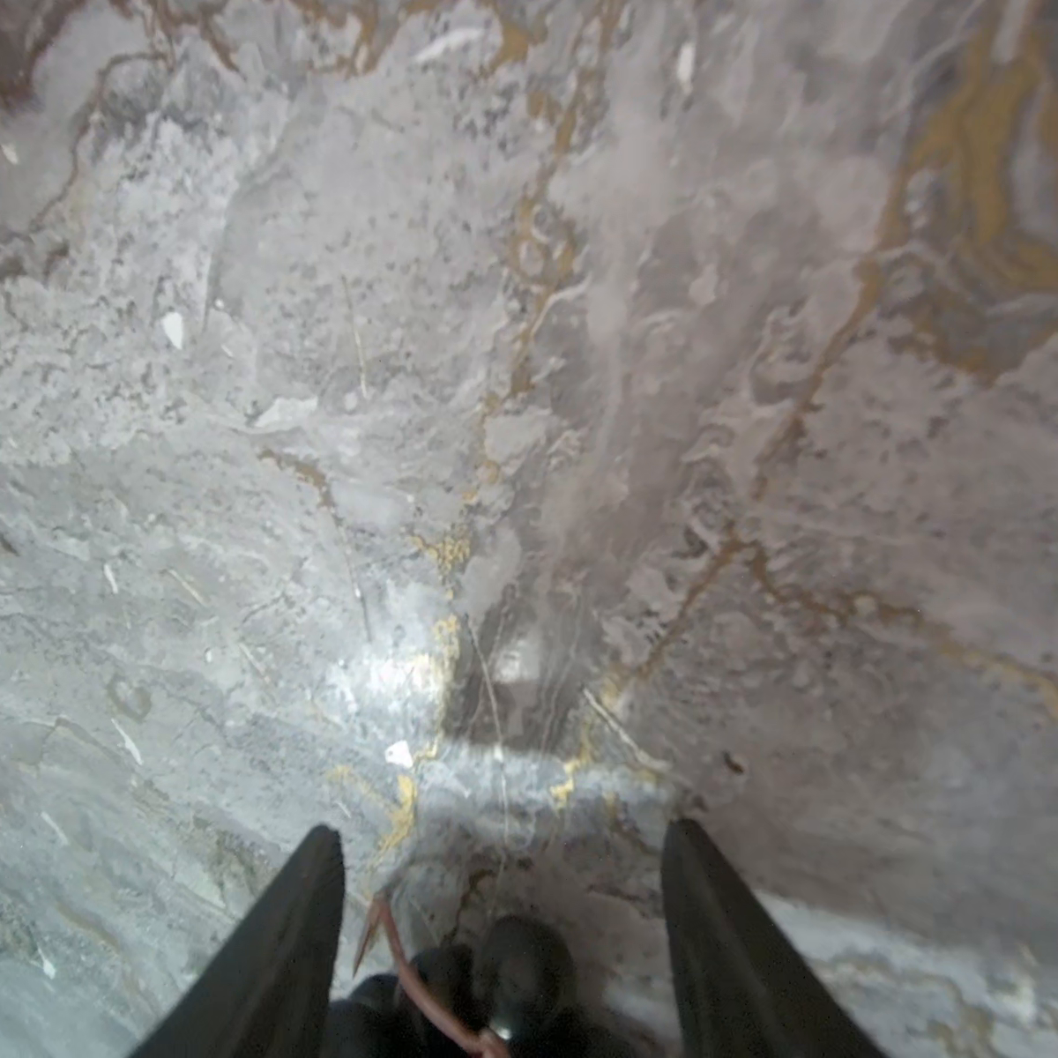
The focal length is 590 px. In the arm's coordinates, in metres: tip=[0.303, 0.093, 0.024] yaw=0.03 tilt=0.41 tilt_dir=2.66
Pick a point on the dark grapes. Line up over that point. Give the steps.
Dark grapes: pixel (522, 958)
Spot straight below the gripper: (538, 793)
Offset right in the image ≈ 0.004 m
Offset up in the image ≈ -0.016 m
Image right, in the arm's axes = (cos(yaw), sin(yaw)) = (cos(0.03), sin(0.03)) = (1.000, 0.030)
Image up, in the arm's axes = (-sin(yaw), cos(yaw)) = (-0.030, 1.000)
Move = offset right * image right + offset up * image up = 0.004 * (1.000, 0.030) + (-0.016) * (-0.030, 1.000) = (0.004, -0.016) m
New position = tip + move = (0.303, 0.093) + (0.004, -0.016) = (0.307, 0.077) m
Distance to move = sqrt(0.004^2 + (-0.016)^2) = 0.016 m
Lined up already (within 0.02 m)? 0.016 < 0.02, so yes
